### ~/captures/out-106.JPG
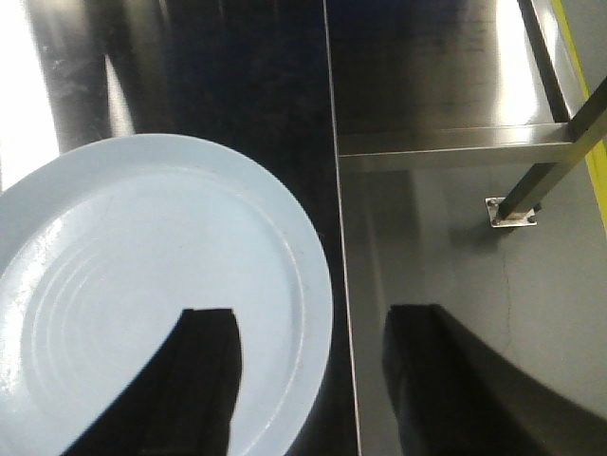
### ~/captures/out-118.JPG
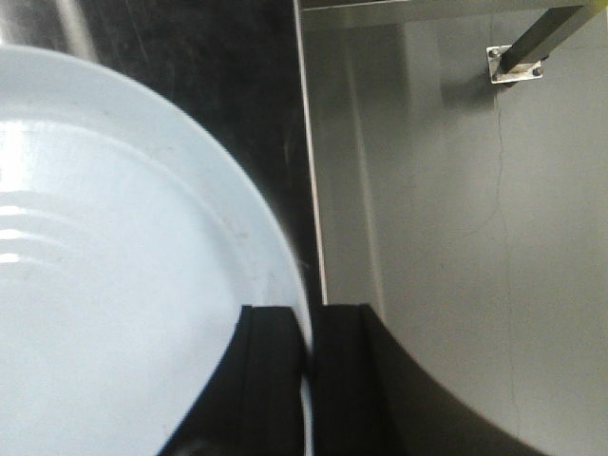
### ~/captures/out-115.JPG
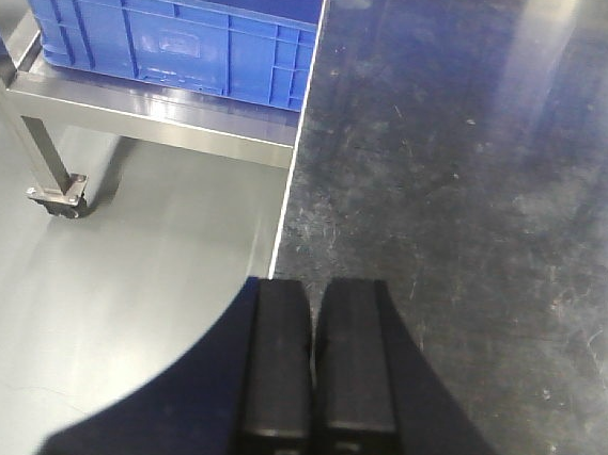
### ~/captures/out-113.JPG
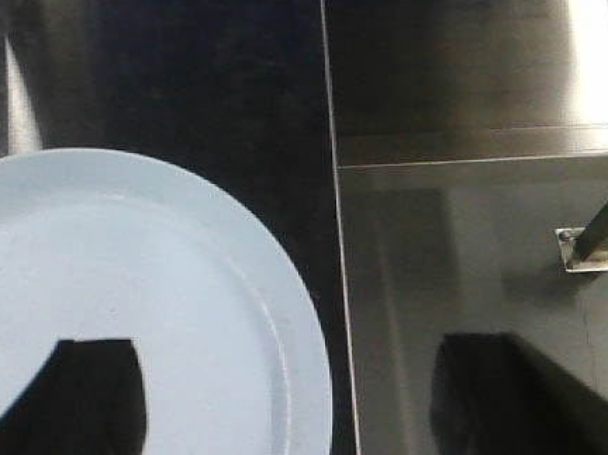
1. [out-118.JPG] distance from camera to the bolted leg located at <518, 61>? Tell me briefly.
The bolted leg located at <518, 61> sits about 85.6 cm away.
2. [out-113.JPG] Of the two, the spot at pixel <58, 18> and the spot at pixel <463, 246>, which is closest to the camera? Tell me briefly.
I'd say the spot at pixel <58, 18>.
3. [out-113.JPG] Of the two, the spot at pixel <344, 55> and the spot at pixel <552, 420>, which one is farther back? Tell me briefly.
The spot at pixel <344, 55>.
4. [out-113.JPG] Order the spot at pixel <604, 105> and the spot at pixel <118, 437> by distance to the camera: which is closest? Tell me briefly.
The spot at pixel <118, 437>, I think.
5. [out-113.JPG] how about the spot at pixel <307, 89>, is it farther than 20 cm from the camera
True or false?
True.
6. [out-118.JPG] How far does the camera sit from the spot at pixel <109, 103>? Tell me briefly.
14.5 cm from the camera.
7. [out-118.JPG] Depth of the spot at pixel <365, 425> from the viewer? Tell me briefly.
It's 8.1 cm away.
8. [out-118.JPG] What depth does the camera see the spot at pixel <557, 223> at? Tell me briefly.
Approximately 91.5 cm.
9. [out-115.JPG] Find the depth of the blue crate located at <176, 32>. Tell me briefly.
Its depth is about 70.6 cm.
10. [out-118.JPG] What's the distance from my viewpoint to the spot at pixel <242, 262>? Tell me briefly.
I'd say 14.4 cm.
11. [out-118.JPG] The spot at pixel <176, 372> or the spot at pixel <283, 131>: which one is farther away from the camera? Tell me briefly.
The spot at pixel <283, 131>, I'd say.
